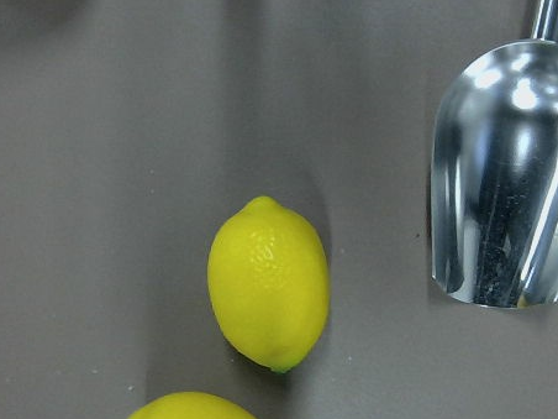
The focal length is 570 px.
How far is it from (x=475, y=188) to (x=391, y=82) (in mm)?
83

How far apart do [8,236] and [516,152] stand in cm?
30.8

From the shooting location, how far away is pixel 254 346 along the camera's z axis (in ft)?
0.95

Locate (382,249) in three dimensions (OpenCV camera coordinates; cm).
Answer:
(6.2, 2.4, 33.8)

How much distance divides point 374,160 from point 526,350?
0.472 feet

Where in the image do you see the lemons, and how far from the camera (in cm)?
(268, 299), 28.1 cm

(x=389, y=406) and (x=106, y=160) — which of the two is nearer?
(x=389, y=406)

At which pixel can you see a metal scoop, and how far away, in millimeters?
(526,166), 304 millimeters

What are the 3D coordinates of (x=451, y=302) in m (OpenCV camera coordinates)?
(0.102, 0.055, 0.332)

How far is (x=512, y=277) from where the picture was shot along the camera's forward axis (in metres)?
0.31

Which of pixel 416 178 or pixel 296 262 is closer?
pixel 296 262

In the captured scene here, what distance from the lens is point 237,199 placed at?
1.150ft

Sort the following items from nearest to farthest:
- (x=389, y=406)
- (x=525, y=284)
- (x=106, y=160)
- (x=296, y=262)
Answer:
(x=296, y=262), (x=525, y=284), (x=389, y=406), (x=106, y=160)

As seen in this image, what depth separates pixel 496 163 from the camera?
0.31m

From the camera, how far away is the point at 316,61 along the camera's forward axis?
0.35 metres

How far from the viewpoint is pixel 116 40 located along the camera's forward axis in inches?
14.33

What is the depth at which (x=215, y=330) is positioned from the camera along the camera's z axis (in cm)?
34.9

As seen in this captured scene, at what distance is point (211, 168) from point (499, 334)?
0.20m

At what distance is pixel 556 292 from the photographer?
30.6 centimetres
